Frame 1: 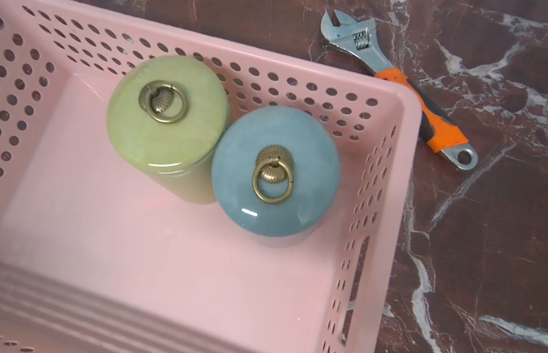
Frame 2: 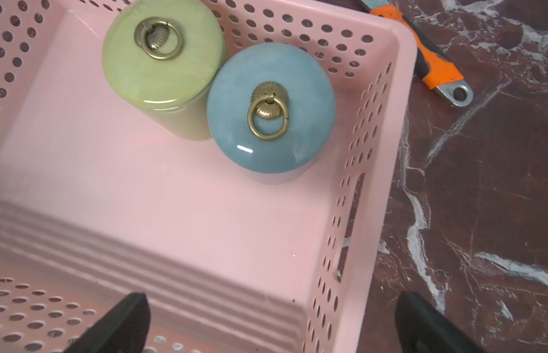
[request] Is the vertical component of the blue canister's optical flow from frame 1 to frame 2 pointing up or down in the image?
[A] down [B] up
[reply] [B] up
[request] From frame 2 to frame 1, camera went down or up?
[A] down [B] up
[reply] [B] up
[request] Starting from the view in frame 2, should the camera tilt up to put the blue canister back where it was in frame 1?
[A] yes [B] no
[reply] [A] yes
